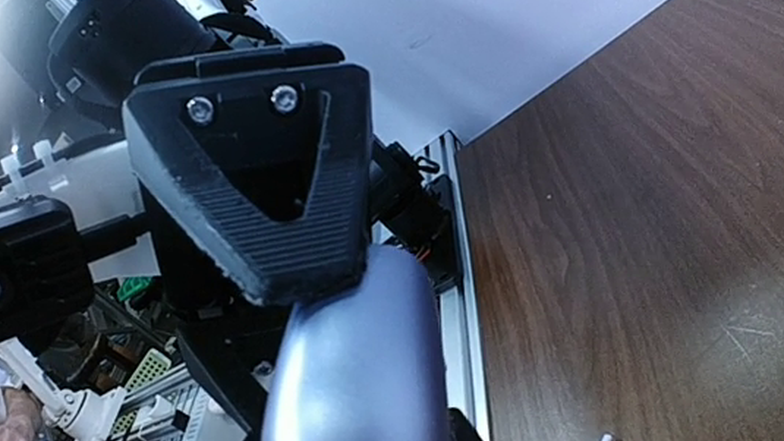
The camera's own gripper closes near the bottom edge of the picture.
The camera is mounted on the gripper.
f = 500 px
The in-plane displacement between the gripper axis and the charging case at column 353, row 390 amounts to 0.001 meters to the left and 0.031 meters up.
